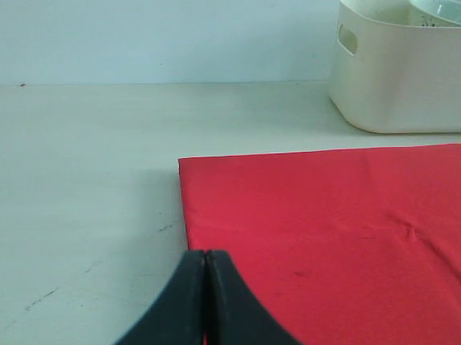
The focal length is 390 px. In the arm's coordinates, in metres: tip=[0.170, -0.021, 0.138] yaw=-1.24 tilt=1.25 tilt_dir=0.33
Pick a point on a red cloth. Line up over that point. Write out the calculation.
Red cloth: at (343, 239)
Where the gripper would land: below the picture
Gap right in the picture ≈ 0.121 m
Gap up in the picture ≈ 0.159 m
Picture right, in the arm's axes = (cos(yaw), sin(yaw)) = (cos(-1.24), sin(-1.24)) = (0.325, -0.946)
Picture up, in the arm's axes = (-sin(yaw), cos(yaw)) = (0.946, 0.325)
Move = gap right * picture right + gap up * picture up = 0.121 * (0.325, -0.946) + 0.159 * (0.946, 0.325) = (0.190, -0.063) m
Target = tip + move = (0.170, -0.021) + (0.190, -0.063) = (0.360, -0.084) m
Distance to move = sqrt(0.190^2 + (-0.063)^2) = 0.200 m
Lined up already (within 0.02 m)? 0.200 >= 0.02, so no
